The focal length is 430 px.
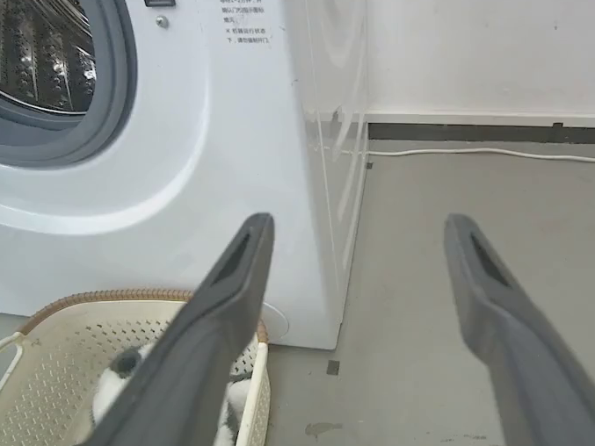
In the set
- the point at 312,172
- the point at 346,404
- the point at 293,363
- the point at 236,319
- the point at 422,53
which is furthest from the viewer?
the point at 422,53

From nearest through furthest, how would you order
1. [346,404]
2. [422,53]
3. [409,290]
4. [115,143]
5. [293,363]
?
[115,143], [346,404], [293,363], [409,290], [422,53]

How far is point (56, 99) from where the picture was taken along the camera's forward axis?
570 millimetres

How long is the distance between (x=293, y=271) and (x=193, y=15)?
10.49 inches

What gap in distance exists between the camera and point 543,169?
2.646 feet

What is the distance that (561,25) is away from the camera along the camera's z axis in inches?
27.34

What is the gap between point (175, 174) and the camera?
1.411 ft

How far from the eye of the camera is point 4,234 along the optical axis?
0.544 m

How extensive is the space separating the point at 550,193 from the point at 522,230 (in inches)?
4.76

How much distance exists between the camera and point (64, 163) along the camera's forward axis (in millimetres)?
461

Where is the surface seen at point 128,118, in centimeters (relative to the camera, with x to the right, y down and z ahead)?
(-15.2, -9.5, 40.3)

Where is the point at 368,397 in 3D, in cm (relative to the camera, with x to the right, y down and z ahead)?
(9.2, 22.6, 56.3)

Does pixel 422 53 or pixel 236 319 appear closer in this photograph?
pixel 236 319

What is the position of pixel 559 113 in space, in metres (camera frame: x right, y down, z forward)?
(0.525, -0.220, 0.801)

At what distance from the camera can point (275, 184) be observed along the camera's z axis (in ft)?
1.267

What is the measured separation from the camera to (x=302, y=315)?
1.741 feet

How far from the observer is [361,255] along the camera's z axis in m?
0.734

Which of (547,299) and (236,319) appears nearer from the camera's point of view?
(236,319)

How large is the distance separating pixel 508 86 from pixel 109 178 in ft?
2.369

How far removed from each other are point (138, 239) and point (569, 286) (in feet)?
2.001

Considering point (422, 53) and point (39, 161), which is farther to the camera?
point (422, 53)

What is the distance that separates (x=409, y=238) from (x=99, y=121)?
1.696ft

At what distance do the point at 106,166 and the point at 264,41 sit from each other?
0.237 metres
